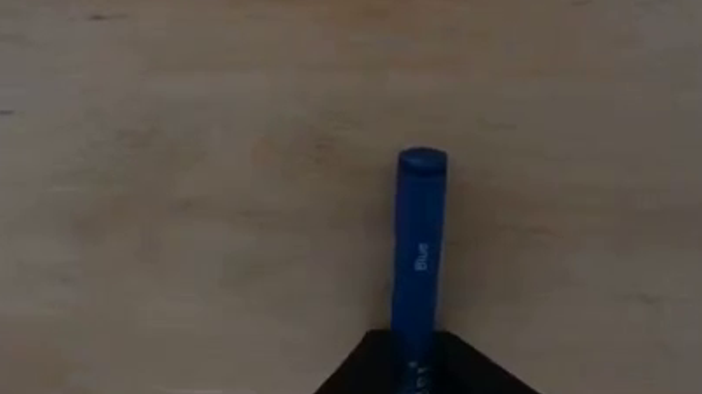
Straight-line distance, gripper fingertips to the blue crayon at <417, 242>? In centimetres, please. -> around 2.9 centimetres
